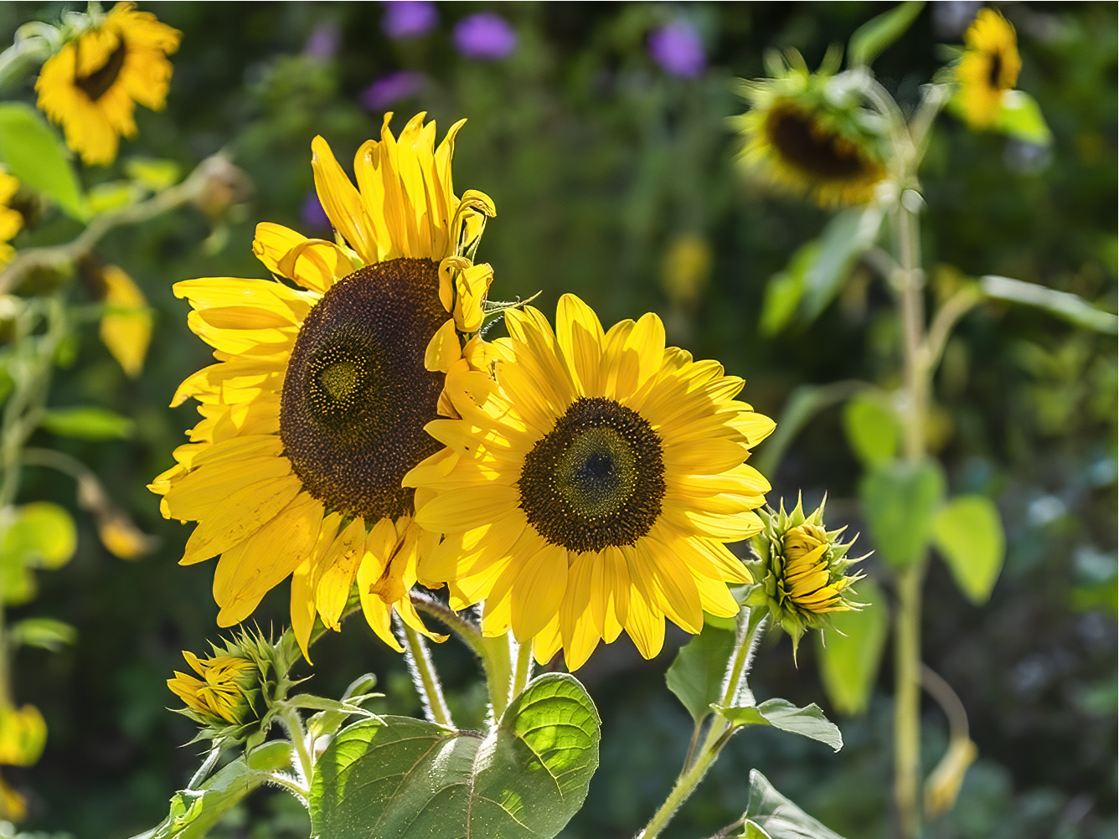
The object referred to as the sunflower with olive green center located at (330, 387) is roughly 16cm long.
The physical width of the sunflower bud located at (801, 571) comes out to 4cm.
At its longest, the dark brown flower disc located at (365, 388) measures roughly 8cm.
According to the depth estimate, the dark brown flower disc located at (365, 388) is 49cm from the camera.
